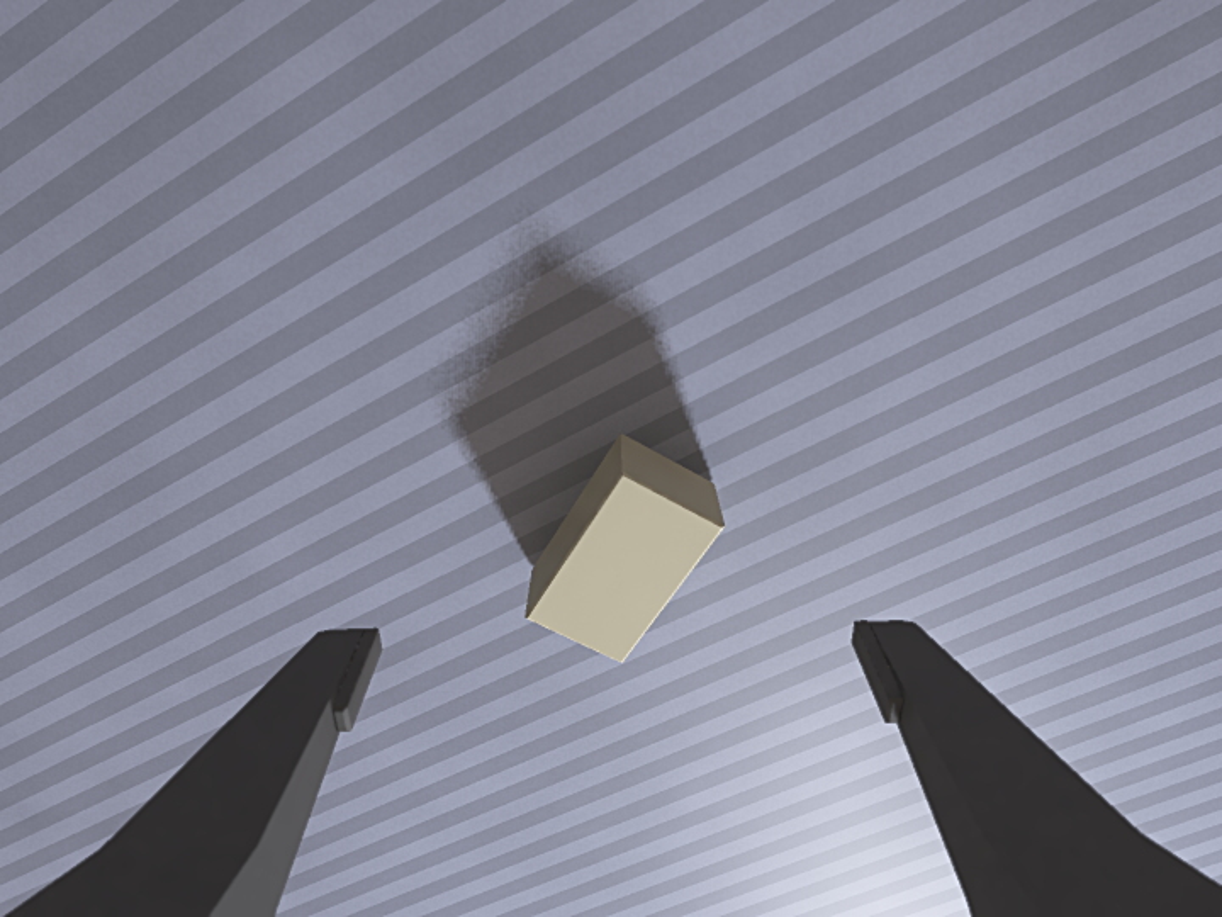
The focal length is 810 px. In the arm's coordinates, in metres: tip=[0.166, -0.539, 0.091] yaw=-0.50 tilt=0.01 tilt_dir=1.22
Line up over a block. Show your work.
Block: at (623, 549)
Spot straight below the gripper: (614, 519)
Error right in the picture ≈ 0.002 m
Error up in the picture ≈ -0.007 m
Picture right, in the arm's axes = (cos(yaw), sin(yaw)) = (cos(-0.50), sin(-0.50)) = (0.878, -0.479)
Picture up, in the arm's axes = (-sin(yaw), cos(yaw)) = (0.479, 0.878)
Move = error right * picture right + error up * picture up = 0.002 * (0.878, -0.479) + (-0.007) * (0.479, 0.878) = (-0.002, -0.007) m
Target = tip + move = (0.166, -0.539) + (-0.002, -0.007) = (0.164, -0.546) m
Length of the move = sqrt((-0.002)^2 + (-0.007)^2) = 0.007 m
Already lined up (within 0.02 m)? 0.007 < 0.02, so yes
